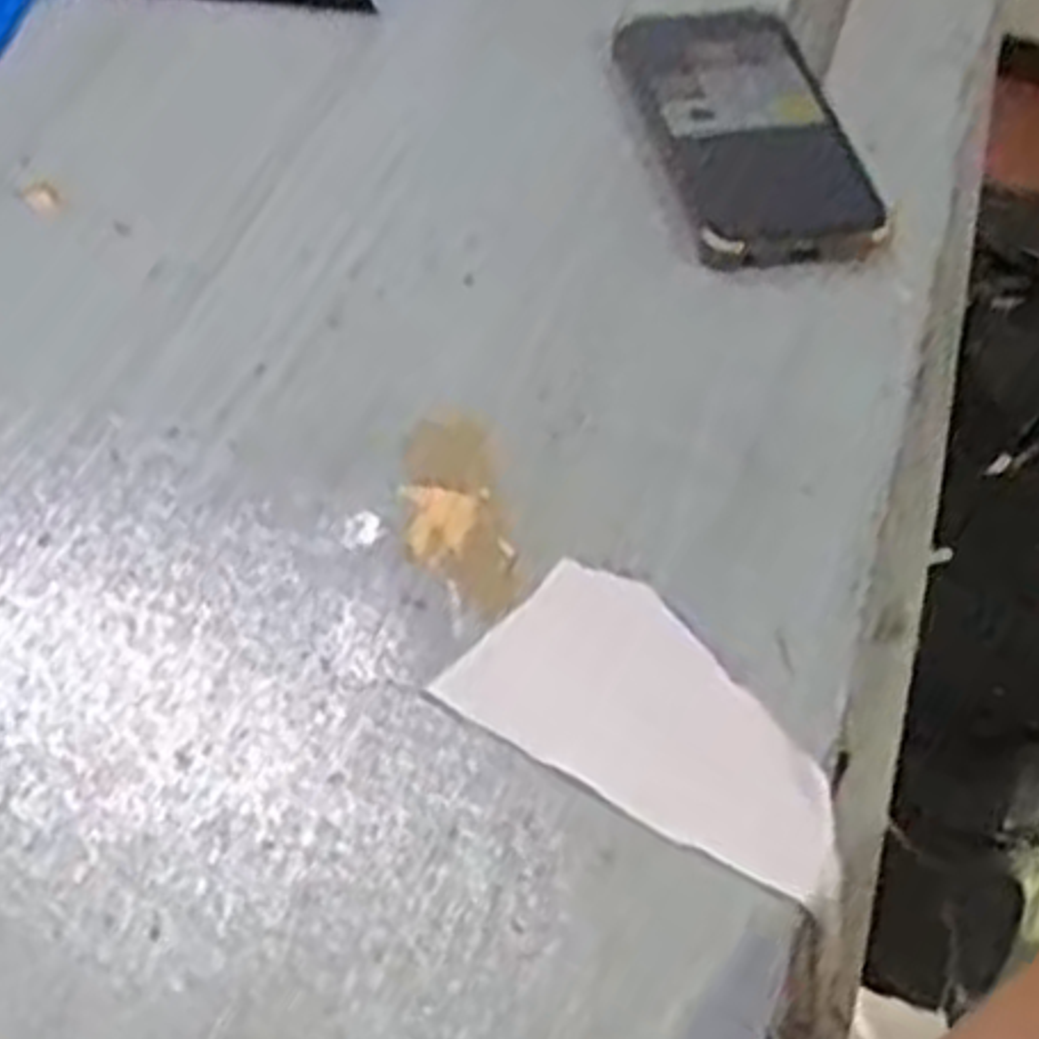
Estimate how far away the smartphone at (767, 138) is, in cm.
69.3
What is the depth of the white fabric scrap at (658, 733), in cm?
49.1
